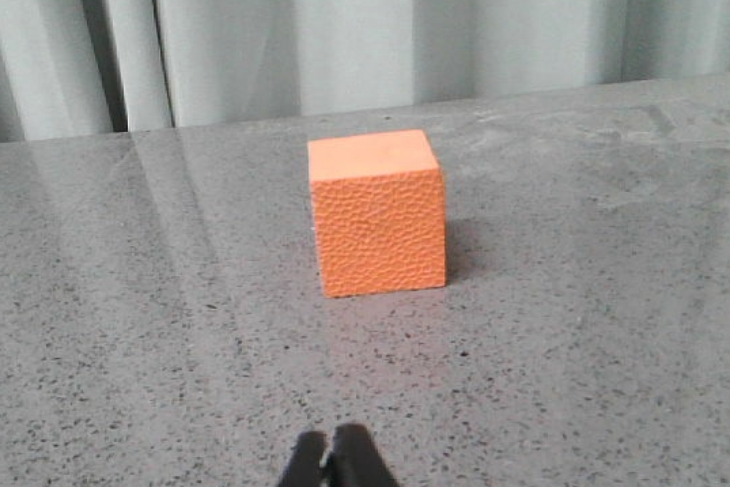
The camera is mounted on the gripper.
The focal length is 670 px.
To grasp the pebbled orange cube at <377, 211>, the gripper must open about 2.3in.
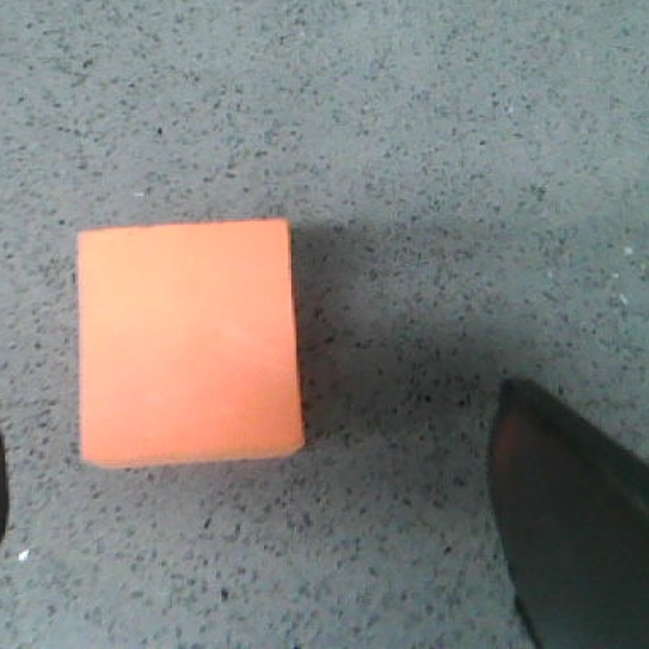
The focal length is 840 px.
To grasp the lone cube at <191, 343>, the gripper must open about 2.3in.
